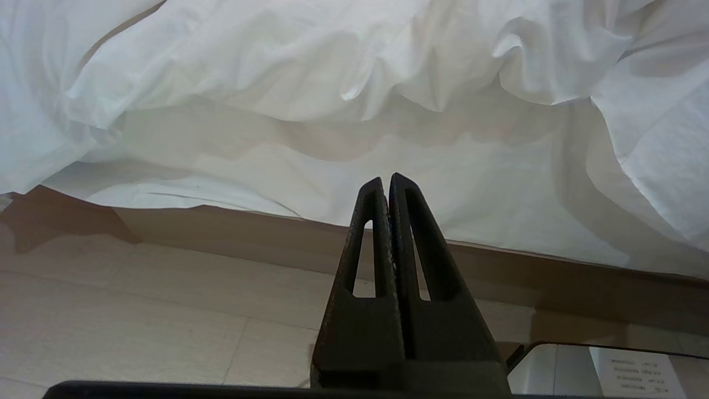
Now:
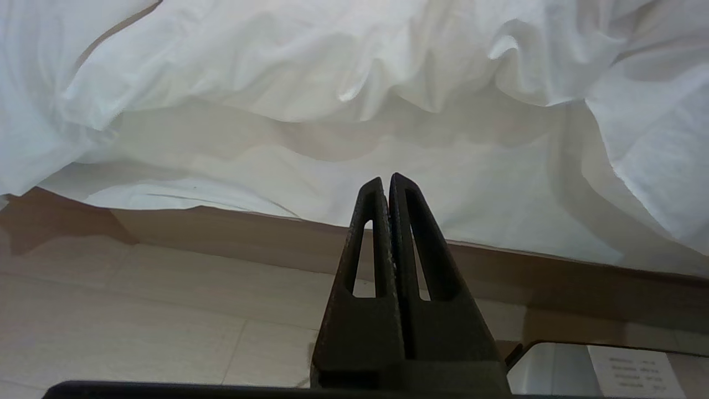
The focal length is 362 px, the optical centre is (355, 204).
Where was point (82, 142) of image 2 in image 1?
[85, 141]
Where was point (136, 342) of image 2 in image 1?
[138, 341]
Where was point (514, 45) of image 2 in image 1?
[518, 43]
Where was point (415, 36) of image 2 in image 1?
[418, 35]
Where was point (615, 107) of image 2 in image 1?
[620, 106]
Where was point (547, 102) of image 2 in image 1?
[552, 100]
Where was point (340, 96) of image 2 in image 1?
[342, 95]
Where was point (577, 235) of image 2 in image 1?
[580, 236]
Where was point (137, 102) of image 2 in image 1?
[140, 101]
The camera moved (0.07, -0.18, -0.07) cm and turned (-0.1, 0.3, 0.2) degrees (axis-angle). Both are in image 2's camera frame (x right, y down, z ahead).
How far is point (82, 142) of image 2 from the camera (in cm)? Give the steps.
Match in image 1: (85, 141)
Lens distortion: small
Without the rotation = (85, 141) rotated by (0.1, -0.3, -0.2) degrees = (82, 141)
Shift in y = 141 - 142 = -1 px, too small to triangulate
Depth ~ 42.3 cm
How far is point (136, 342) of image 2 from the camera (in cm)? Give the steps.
Match in image 1: (138, 341)
Lens distortion: small
Without the rotation = (138, 341) rotated by (0.1, -0.3, -0.2) degrees = (136, 341)
Shift in y = 341 - 342 = -1 px, too small to triangulate
Depth ~ 72.0 cm
